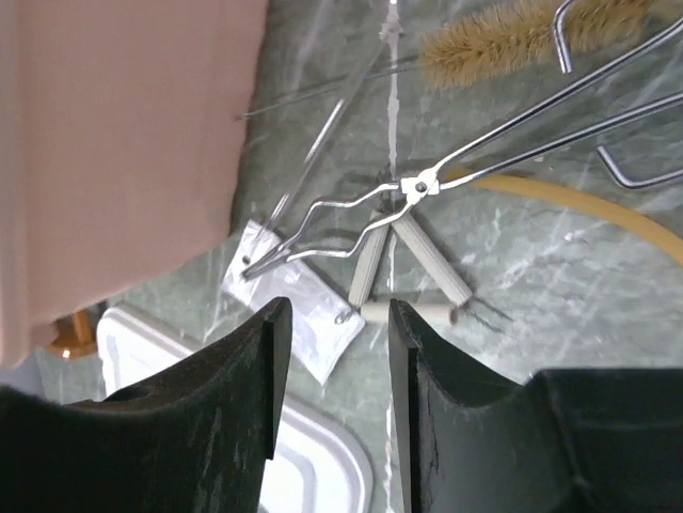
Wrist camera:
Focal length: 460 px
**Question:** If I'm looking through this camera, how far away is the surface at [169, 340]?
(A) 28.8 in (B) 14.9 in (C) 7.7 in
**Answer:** (B)

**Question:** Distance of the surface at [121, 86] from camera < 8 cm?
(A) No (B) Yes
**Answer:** (A)

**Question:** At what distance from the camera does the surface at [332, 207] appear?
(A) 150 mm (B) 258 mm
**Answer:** (B)

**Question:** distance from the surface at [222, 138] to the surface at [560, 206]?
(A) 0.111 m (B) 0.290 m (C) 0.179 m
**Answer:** (C)

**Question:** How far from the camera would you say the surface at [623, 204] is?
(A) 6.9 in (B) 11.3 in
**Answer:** (A)

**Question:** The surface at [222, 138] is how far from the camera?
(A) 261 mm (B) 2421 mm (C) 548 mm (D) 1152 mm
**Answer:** (A)

